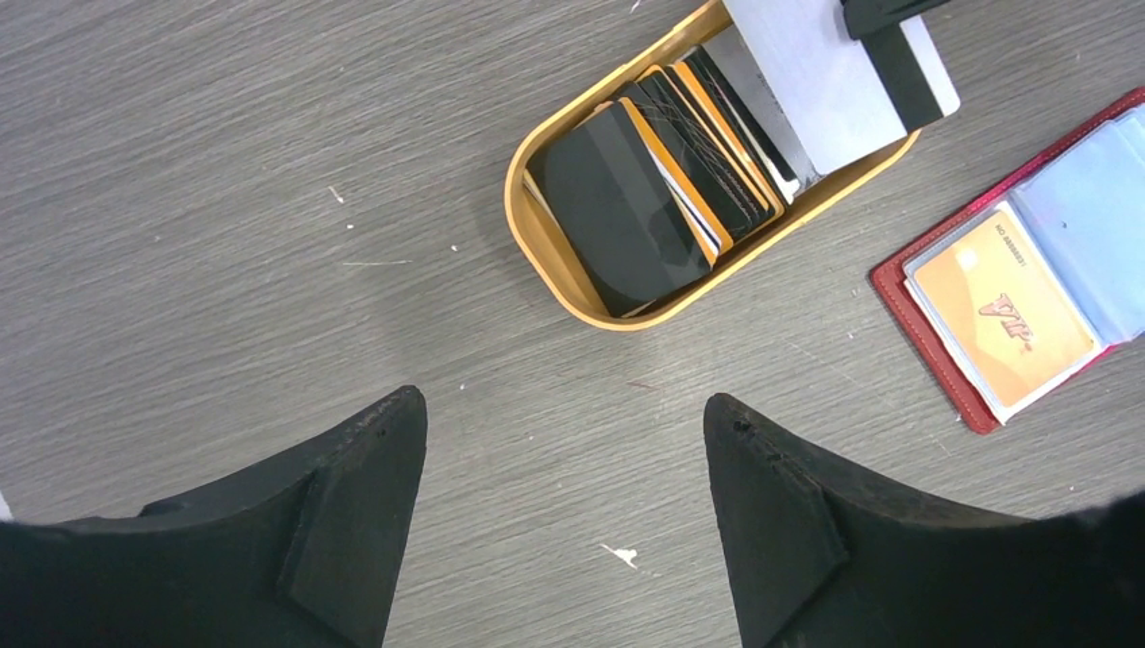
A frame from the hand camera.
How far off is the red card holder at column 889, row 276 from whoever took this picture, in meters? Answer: approximately 0.292 m
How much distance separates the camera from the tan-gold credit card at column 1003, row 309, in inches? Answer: approximately 11.3 in
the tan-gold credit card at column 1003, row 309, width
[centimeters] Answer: approximately 5.8 cm
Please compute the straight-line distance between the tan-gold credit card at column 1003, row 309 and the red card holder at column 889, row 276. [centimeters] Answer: approximately 5.7 cm
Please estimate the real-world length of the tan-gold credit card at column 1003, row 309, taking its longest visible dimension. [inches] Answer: approximately 3.5 in
